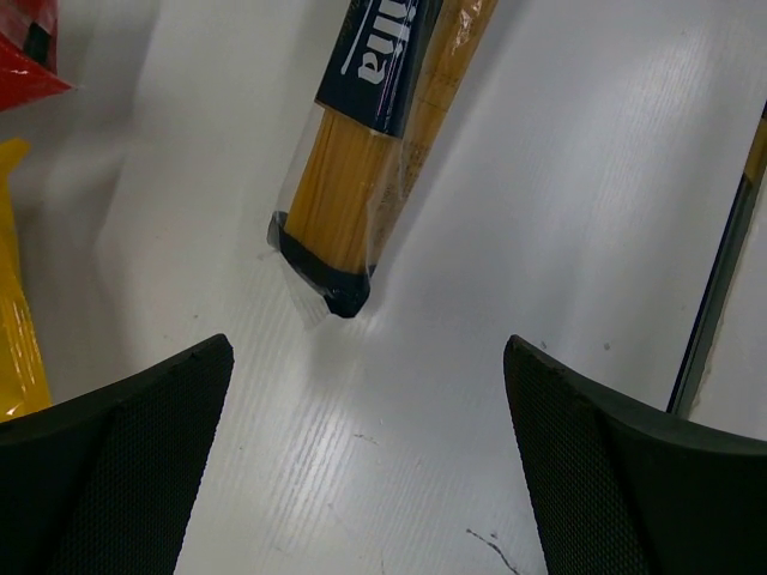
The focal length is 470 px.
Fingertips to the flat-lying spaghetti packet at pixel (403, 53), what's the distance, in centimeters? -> 10.7
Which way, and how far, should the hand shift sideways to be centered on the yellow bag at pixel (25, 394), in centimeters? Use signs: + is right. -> -15.6
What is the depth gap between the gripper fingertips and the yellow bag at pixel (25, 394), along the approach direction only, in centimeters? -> 1.5
